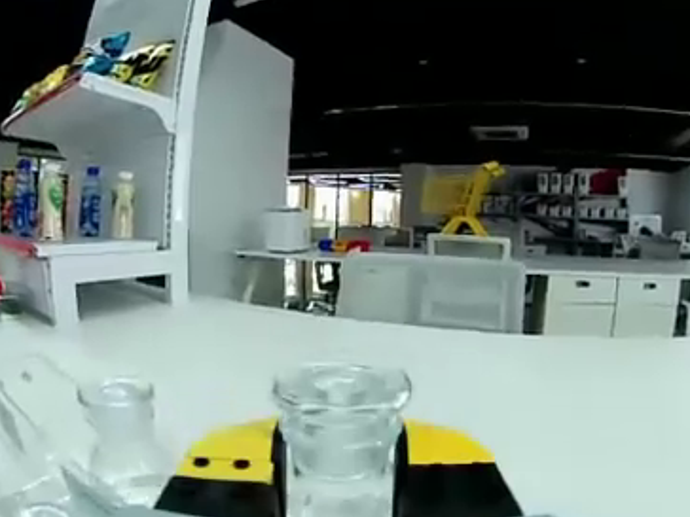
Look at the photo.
In this picture, how far from the camera is the point at [270, 141] in m?
Looks like 3.28m.
depth check: the reagent bottle at pixel [340, 480] beyond the point at [199, 398]?
No
Camera distance of the point at [336, 194] in m?
It's about 5.18m away.
For this image, determine the depth of the point at [241, 271]. [m]
That's 3.01m.
Tell me the distance from the viewpoint to the point at [281, 93]. [m]
3.37m, roughly.
